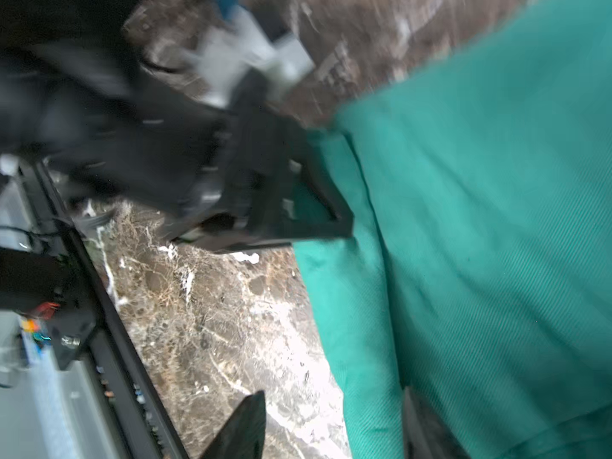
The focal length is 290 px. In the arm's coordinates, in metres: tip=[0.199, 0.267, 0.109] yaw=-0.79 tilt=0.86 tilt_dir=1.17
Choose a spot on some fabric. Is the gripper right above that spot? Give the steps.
Fabric: pixel (531, 285)
Going straight down, the gripper lands at: (382, 379)
Error right in the image: about 0.080 m
Error up in the image: about 0.046 m
Image right, in the arm's axes = (cos(yaw), sin(yaw)) = (cos(-0.79), sin(-0.79)) = (0.704, -0.710)
Image up, in the arm's axes = (-sin(yaw), cos(yaw)) = (0.710, 0.704)
Move = error right * image right + error up * image up = 0.080 * (0.704, -0.710) + 0.046 * (0.710, 0.704) = (0.089, -0.024) m
Goal = tip + move = (0.199, 0.267) + (0.089, -0.024) = (0.288, 0.243) m
Length of the move = sqrt(0.089^2 + (-0.024)^2) = 0.092 m
Lined up (within 0.02 m)? 0.092 >= 0.02, so no
